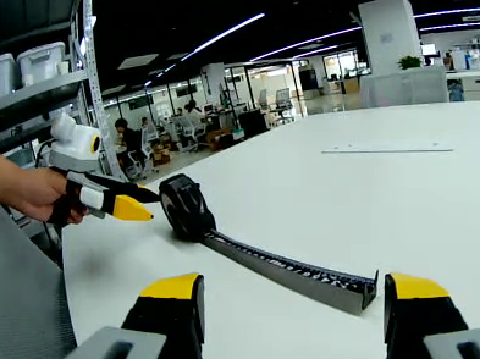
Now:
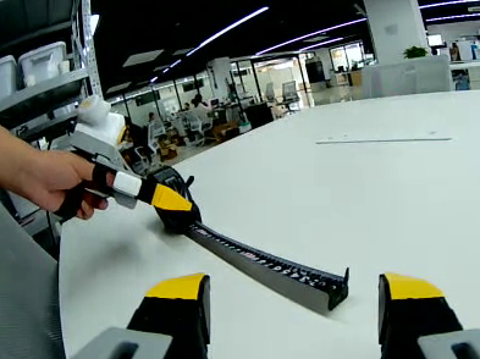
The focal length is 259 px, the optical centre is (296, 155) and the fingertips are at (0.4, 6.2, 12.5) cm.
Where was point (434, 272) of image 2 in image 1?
[440, 273]
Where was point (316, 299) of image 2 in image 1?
[348, 301]
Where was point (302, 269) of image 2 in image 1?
[331, 273]
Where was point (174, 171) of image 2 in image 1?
[188, 179]
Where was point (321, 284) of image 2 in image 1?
[353, 287]
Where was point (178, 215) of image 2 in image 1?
[192, 223]
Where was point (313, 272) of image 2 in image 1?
[342, 276]
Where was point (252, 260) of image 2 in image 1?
[278, 267]
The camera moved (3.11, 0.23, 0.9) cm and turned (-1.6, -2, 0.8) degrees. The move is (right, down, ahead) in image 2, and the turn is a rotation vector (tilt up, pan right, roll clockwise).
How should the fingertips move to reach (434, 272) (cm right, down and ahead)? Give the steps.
Match in image 1: (440, 273)
Lens distortion: too large to triangulate
Depth by eye ≈ 15.7 cm
Right of the camera ≈ 10.1 cm
Down from the camera ≈ 8.6 cm
Offset = (right, down, depth) − fingertips = (10.1, 8.6, 15.7) − (0.4, 6.2, 12.5) = (9.7, 2.4, 3.2) cm
Between the fingers? no
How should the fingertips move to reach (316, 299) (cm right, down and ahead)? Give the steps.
Match in image 1: (348, 301)
Lens distortion: too large to triangulate
Depth by eye ≈ 15.8 cm
Right of the camera ≈ 1.4 cm
Down from the camera ≈ 9.9 cm
Offset = (right, down, depth) − fingertips = (1.4, 9.9, 15.8) − (0.4, 6.2, 12.5) = (1.0, 3.7, 3.3) cm
Between the fingers? no
